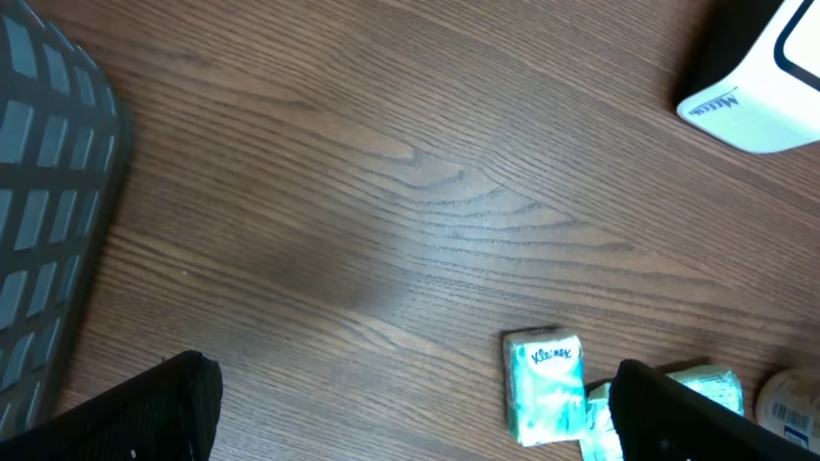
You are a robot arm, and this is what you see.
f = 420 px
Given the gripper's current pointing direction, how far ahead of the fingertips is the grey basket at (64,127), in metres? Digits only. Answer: 0.113
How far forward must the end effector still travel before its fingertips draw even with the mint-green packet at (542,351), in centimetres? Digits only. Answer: 15.0
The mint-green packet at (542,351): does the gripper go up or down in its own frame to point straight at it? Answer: down
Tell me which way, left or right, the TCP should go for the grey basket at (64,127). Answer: left
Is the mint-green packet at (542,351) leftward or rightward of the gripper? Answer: right
